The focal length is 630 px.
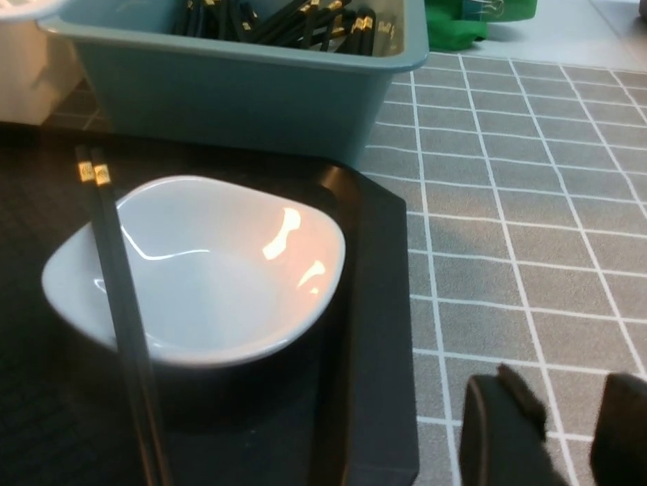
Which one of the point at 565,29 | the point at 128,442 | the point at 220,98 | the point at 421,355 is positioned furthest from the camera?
the point at 565,29

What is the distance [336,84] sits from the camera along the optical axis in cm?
37.3

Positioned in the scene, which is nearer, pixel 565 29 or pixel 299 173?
pixel 299 173

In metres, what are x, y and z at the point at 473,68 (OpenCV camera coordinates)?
(0.135, -0.156, 0.570)

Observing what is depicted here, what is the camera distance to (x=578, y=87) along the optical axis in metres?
0.551

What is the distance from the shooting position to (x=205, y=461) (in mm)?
244

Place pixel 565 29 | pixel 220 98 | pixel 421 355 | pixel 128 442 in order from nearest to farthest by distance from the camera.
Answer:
1. pixel 128 442
2. pixel 421 355
3. pixel 220 98
4. pixel 565 29

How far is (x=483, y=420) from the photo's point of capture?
94mm

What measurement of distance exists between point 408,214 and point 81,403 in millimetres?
215

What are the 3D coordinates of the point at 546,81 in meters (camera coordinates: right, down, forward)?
(0.195, -0.141, 0.558)

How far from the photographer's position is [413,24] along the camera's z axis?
392 millimetres

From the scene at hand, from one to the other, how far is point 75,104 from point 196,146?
10.7cm

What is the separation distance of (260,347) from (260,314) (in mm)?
36

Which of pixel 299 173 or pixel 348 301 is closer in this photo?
pixel 348 301

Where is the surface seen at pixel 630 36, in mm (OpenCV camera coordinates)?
(316, -213, 660)

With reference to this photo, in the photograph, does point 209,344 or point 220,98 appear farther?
point 220,98

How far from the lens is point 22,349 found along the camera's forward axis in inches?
11.10

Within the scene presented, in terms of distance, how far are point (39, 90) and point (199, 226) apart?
18.3cm

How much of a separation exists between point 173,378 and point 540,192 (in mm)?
269

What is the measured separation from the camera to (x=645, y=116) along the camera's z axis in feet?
1.694

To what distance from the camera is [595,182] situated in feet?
1.417

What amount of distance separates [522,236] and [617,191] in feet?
0.310

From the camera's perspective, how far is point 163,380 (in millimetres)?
273
